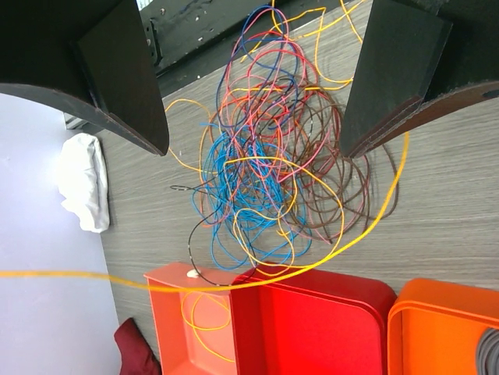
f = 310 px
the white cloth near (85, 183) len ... 8 inches
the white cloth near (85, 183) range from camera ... 25 inches
